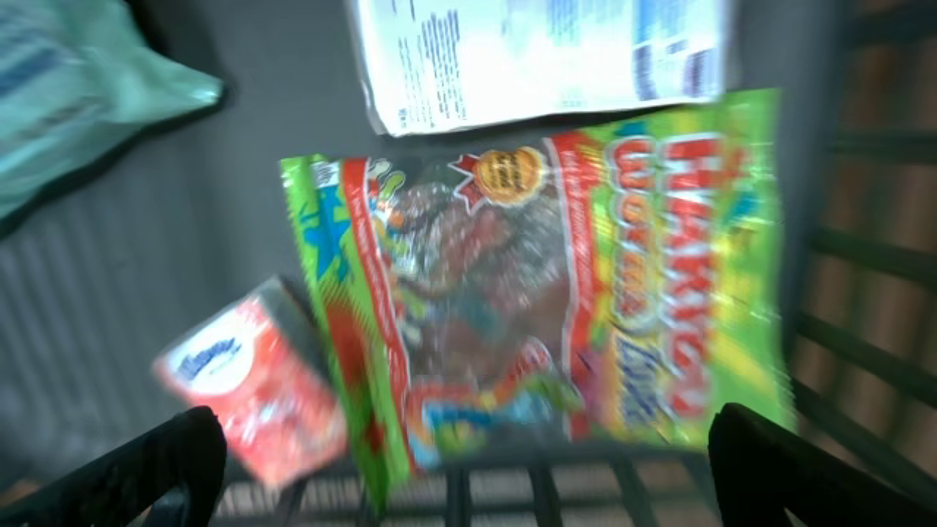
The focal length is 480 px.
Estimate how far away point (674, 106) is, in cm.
16.4
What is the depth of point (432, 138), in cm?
17.2
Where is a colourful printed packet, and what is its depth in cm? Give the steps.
Pixel: (542, 277)
Endpoints: (328, 332), (777, 266)
Span in pixels = sqrt((777 - 328)**2 + (332 - 266)**2) = 454 px
Actual span ~ 17.7 cm
Distance from the camera = focal length * actual span / span in pixels = 480 * 17.7 / 454 = 18.7 cm
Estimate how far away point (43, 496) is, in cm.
6.0
